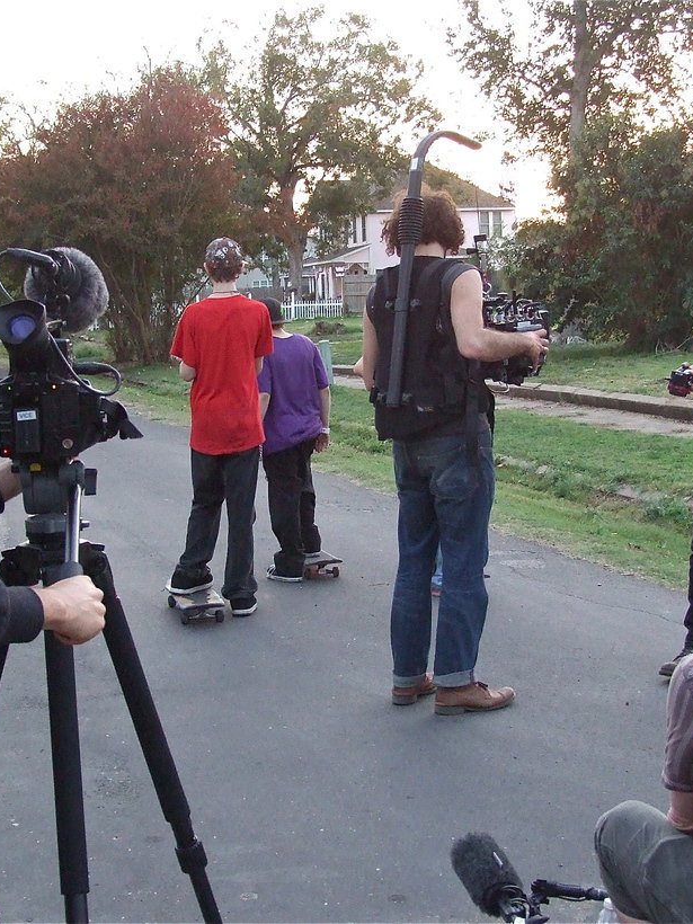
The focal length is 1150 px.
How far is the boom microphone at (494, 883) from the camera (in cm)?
274.8
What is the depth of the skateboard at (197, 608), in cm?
603.9
